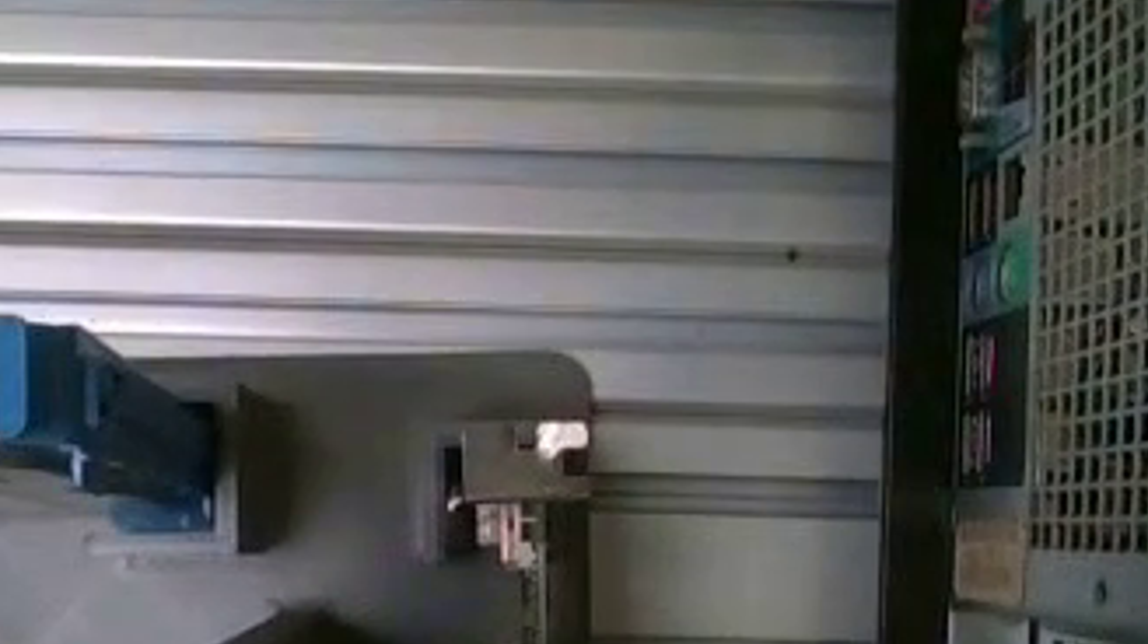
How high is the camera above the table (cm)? around 34.1 cm
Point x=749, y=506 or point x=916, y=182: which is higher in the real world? point x=916, y=182
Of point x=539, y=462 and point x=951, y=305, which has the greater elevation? point x=539, y=462
